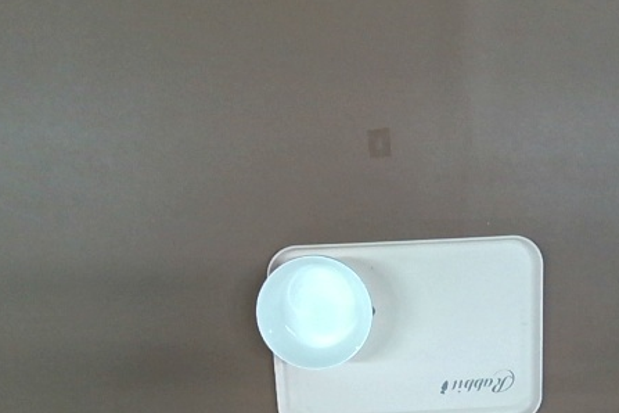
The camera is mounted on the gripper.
What horizontal direction, left or right, takes the white bowl seen at (315, 304) to the white tray seen at (450, 355) in this picture?
Answer: right
if the fingers only open to 9cm, is the white bowl seen at (315, 304) narrow enough for them? Write 1 for yes and 0 for no.
Answer: 0
